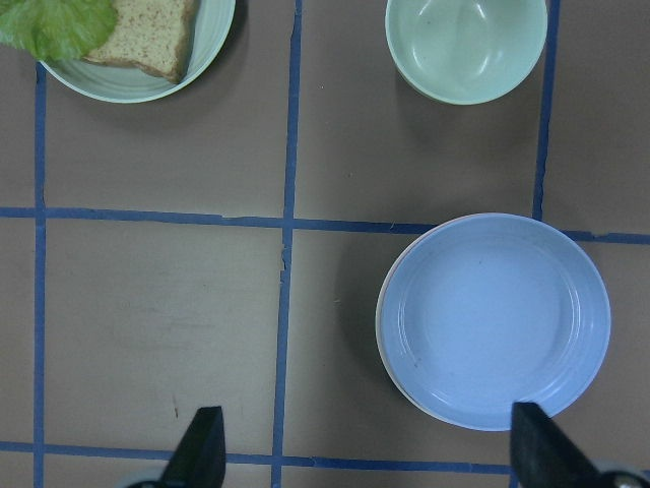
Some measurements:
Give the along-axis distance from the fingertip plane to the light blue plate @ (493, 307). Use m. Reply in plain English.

Measured along the approach axis, the fingertips are short of the light blue plate @ (493, 307) by 0.299 metres.

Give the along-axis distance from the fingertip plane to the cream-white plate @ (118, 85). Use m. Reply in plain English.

Measured along the approach axis, the fingertips are short of the cream-white plate @ (118, 85) by 0.300 metres.

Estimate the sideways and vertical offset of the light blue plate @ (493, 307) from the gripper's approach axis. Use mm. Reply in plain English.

To center the light blue plate @ (493, 307) on the tool axis, the gripper moves 150 millimetres to the right and 35 millimetres down.

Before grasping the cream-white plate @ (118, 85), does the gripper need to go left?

Yes

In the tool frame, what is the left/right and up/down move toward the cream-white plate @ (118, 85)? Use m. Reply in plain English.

Aligning the claw with the cream-white plate @ (118, 85) in the end effector's frame takes 0.209 metres to the left and 0.177 metres up.

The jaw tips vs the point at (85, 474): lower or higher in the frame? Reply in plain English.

The jaw tips are higher in the frame.

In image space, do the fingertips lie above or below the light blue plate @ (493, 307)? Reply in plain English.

The fingertips appear below the light blue plate @ (493, 307) in the image.

